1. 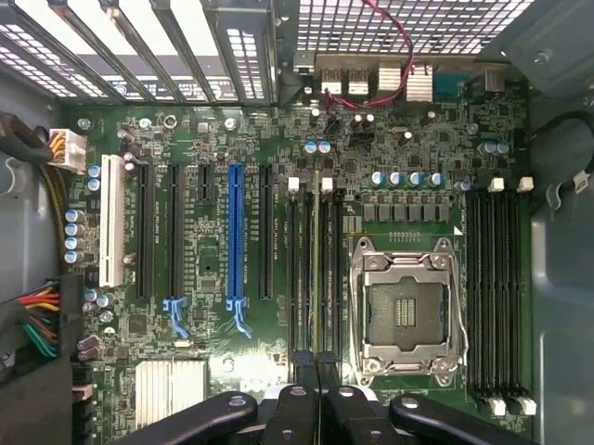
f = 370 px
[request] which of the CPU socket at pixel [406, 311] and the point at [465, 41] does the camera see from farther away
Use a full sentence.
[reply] From the camera's viewpoint, the farther of the CPU socket at pixel [406, 311] and the point at [465, 41] is the CPU socket at pixel [406, 311].
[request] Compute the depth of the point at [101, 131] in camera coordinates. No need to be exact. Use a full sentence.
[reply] Looking through the camera, the point at [101, 131] is about 254 millimeters away.
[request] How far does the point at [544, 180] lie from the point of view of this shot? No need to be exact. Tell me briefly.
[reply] The point at [544, 180] is at a depth of 250 millimeters.
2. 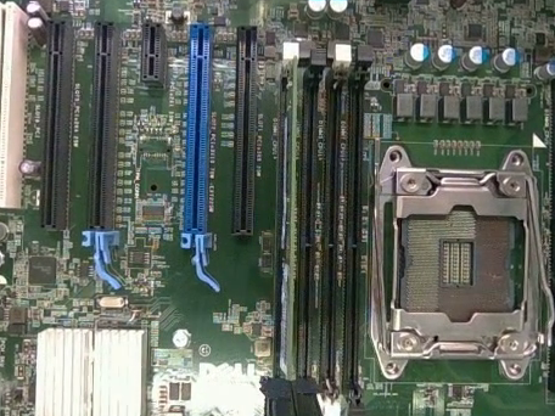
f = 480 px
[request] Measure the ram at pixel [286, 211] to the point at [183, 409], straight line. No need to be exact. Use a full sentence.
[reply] The 3D distance between the ram at pixel [286, 211] and the point at [183, 409] comes to 99 millimeters.
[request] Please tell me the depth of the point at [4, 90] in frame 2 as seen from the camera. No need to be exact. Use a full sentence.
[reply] By my estimate, the point at [4, 90] in frame 2 is 198 millimeters from the camera.
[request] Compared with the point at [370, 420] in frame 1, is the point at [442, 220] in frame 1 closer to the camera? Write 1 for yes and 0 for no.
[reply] 0
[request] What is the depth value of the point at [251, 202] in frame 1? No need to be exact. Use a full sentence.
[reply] The depth of the point at [251, 202] in frame 1 is 255 millimeters.
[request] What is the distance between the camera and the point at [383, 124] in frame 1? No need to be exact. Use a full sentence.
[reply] Along the camera's viewing axis, the point at [383, 124] in frame 1 is 260 millimeters out.
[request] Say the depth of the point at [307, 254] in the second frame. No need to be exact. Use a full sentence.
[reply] From where the picture was taken, the point at [307, 254] in the second frame is about 214 millimeters away.
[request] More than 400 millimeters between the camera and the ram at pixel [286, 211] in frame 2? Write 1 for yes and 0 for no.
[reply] 0
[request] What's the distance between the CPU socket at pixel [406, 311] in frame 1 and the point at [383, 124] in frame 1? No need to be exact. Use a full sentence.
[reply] The CPU socket at pixel [406, 311] in frame 1 and the point at [383, 124] in frame 1 are 133 millimeters apart.
